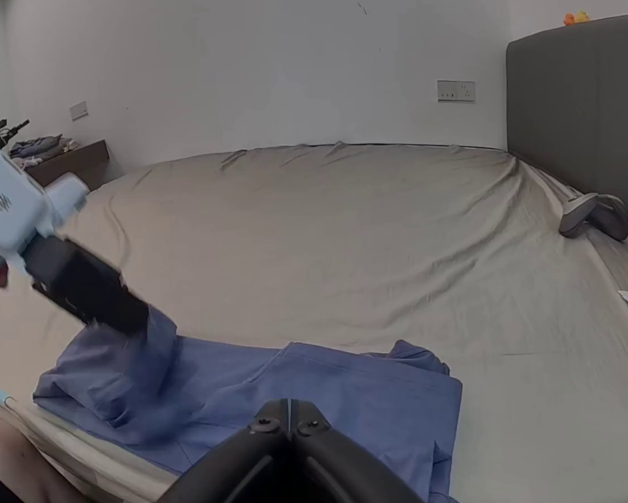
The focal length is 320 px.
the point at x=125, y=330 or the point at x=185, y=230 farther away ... The point at x=185, y=230
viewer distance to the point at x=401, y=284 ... 0.435 metres
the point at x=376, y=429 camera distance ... 0.215 metres
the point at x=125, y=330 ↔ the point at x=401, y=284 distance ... 0.348 metres
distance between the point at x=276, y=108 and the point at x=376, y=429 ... 1.491 metres
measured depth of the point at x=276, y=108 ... 1.437 metres
